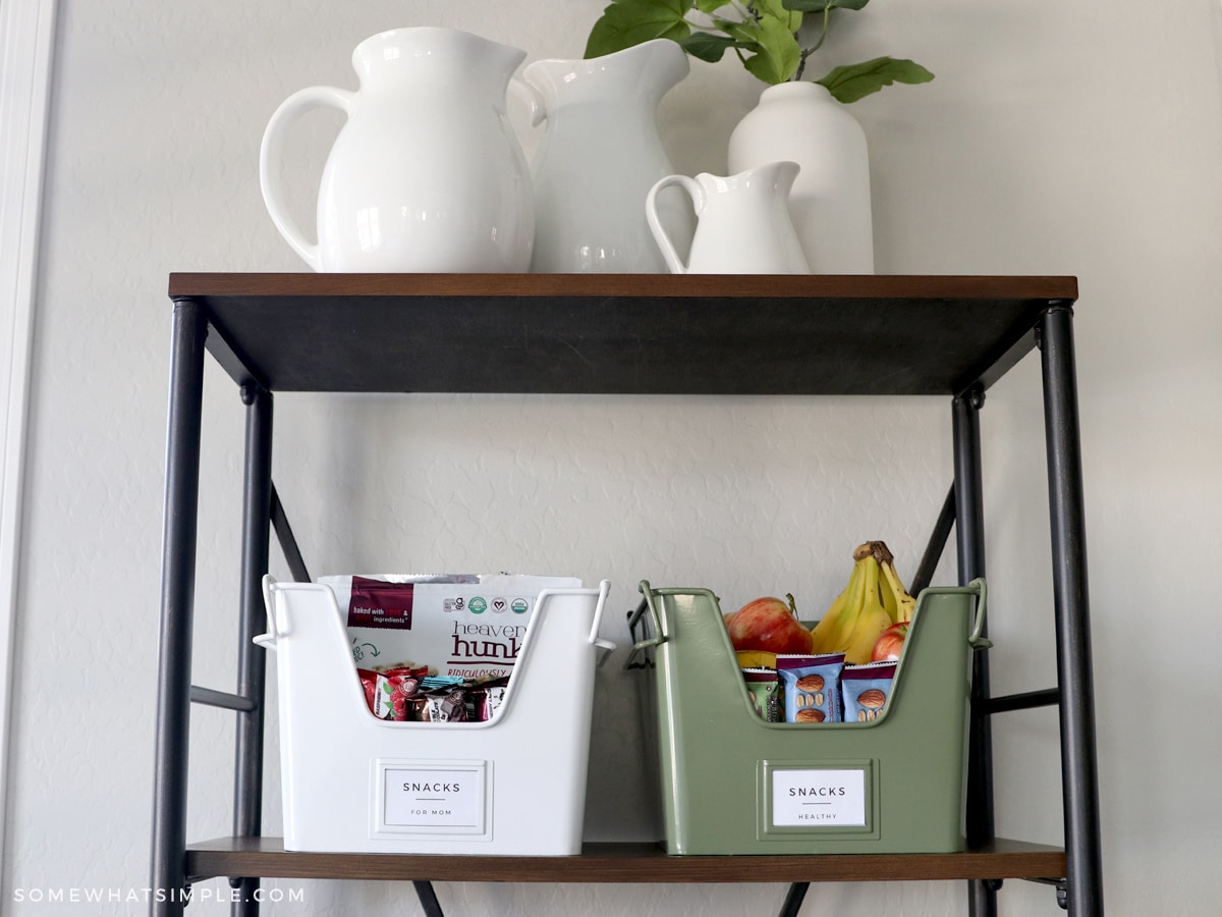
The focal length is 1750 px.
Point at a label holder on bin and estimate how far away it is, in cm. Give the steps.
Pixel: (818, 799)
Edges: (758, 800), (878, 796)
Size in the image = √((878 − 758)² + (800 − 796)²) = 120 px
Actual size ≈ 9.5 cm
Distance = focal length × actual size / size in the image = 1750 × 9.5 / 120 = 138.5 cm
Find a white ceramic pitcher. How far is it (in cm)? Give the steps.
Pixel: (413, 161)
Edges: (311, 264), (523, 51)
Size in the image = √((523 − 311)² + (264 − 51)²) = 301 px
Actual size ≈ 25.2 cm
Distance = focal length × actual size / size in the image = 1750 × 25.2 / 301 = 146.5 cm
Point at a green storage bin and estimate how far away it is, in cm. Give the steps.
Pixel: (807, 760)
Edges: (648, 729), (965, 751)
Size in the image = √((965 − 648)² + (751 − 729)²) = 318 px
Actual size ≈ 25.5 cm
Distance = focal length × actual size / size in the image = 1750 × 25.5 / 318 = 140.3 cm
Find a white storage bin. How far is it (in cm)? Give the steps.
Pixel: (434, 759)
Edges: (280, 735), (588, 747)
Size in the image = √((588 − 280)² + (747 − 735)²) = 308 px
Actual size ≈ 24.6 cm
Distance = focal length × actual size / size in the image = 1750 × 24.6 / 308 = 139.8 cm
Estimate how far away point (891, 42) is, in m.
1.793
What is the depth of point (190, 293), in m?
1.412
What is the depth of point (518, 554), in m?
1.689
